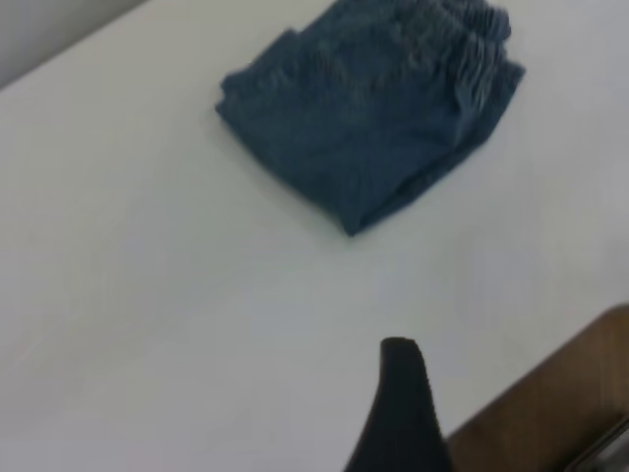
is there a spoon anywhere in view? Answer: no, there's no spoon in view.
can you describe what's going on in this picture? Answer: a piece of folded fabric is lying on a big, pale, mostly bare surface. a dark, blurry shape that's probably part of the gripper pokes up from the bottom edge, and there's something brown in the lower right corner.
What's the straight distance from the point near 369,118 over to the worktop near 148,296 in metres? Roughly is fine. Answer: 0.28 metres
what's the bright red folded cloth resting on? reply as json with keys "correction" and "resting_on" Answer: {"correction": "the folded cloth is dark blue, not bright red", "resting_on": "a white surface"}
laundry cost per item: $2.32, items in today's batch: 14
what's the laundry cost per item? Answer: $2.32 per item
